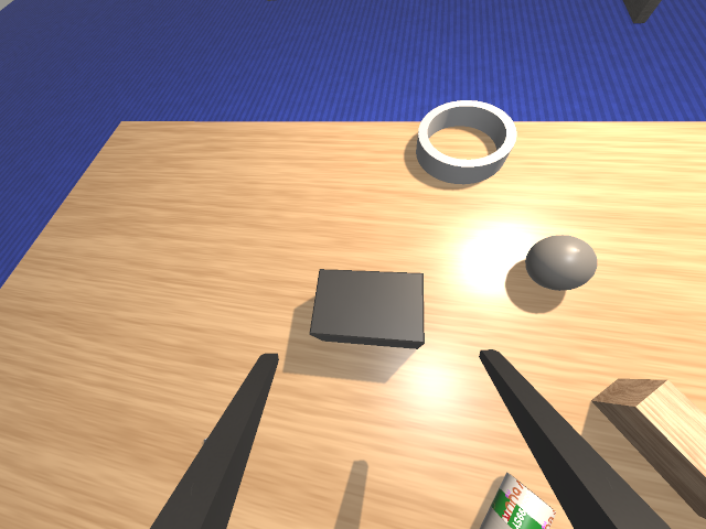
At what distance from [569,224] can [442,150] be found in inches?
5.61

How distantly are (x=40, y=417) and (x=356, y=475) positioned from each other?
0.915 ft

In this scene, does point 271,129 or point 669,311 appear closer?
point 669,311

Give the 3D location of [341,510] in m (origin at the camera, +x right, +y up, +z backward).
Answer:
(-0.008, -0.166, -0.168)

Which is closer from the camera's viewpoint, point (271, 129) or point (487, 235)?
point (487, 235)

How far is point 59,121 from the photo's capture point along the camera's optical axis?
1.625m

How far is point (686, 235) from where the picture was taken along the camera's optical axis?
0.211 meters

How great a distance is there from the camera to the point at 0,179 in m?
1.460

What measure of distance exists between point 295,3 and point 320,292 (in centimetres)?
260.9

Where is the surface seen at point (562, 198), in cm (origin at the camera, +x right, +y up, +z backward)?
(19.9, 6.2, -23.8)

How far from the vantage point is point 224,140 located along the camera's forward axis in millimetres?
333

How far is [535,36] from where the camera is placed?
1.365 metres

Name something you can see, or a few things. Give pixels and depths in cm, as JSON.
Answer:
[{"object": "ball", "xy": [560, 262], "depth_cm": 17.6}, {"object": "block", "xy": [370, 308], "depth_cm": 17.6}]

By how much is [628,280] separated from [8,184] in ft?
8.387

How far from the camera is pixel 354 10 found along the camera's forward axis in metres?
1.715

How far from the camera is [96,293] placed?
262 mm

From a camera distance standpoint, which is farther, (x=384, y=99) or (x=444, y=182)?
(x=384, y=99)

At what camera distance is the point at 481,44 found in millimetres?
1397
